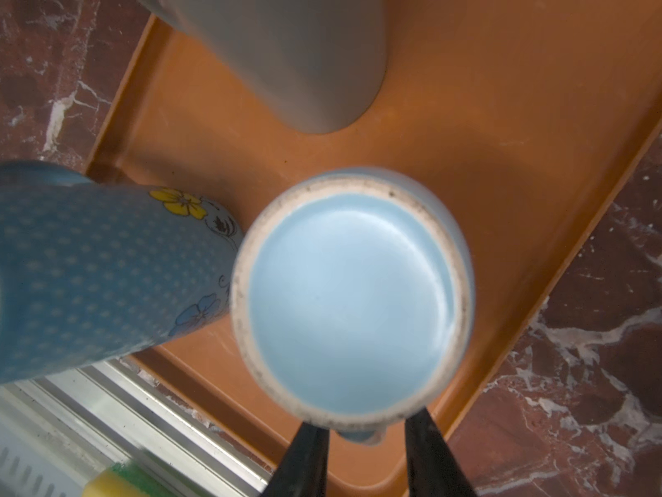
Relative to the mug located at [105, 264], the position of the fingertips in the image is lower.
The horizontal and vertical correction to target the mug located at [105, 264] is 3.6 in left and 1.5 in up.
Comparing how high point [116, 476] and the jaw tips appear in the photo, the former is lower.
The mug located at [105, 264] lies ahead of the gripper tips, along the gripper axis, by 1.0 in.
